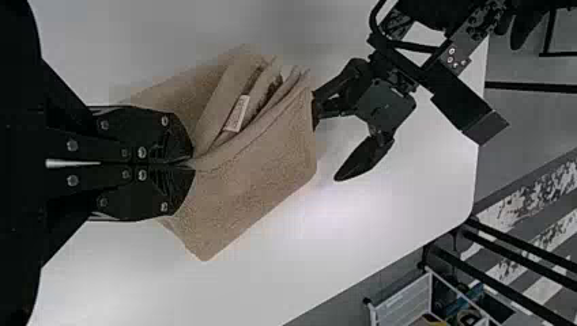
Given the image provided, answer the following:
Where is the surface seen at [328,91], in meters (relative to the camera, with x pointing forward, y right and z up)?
(0.352, 0.043, 0.084)

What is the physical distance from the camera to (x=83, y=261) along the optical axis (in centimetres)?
33.1

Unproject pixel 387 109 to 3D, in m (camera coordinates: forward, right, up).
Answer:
(0.356, 0.114, 0.063)

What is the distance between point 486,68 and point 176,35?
2212 mm

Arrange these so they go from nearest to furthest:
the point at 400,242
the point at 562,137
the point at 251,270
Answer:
the point at 251,270
the point at 400,242
the point at 562,137

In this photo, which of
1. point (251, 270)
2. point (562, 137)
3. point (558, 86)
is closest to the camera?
point (251, 270)

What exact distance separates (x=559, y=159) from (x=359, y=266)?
331.4 cm

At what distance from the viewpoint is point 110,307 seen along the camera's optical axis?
359mm

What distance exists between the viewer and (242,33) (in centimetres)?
34.9

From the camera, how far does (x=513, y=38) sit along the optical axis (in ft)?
4.639

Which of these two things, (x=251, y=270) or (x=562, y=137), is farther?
(x=562, y=137)

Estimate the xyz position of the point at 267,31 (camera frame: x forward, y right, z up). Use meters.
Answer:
(0.362, -0.031, 0.160)

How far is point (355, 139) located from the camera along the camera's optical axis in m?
0.473

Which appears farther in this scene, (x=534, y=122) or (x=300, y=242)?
(x=534, y=122)

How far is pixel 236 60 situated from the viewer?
0.325 metres

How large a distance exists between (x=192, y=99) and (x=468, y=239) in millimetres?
2511

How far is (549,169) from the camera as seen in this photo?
2.755 m

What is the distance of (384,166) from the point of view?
519 millimetres

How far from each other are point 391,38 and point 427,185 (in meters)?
0.343

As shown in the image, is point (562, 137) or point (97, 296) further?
point (562, 137)

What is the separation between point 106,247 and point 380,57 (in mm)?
384

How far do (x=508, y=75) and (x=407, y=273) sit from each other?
1584 mm

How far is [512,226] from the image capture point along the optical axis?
270.4 centimetres
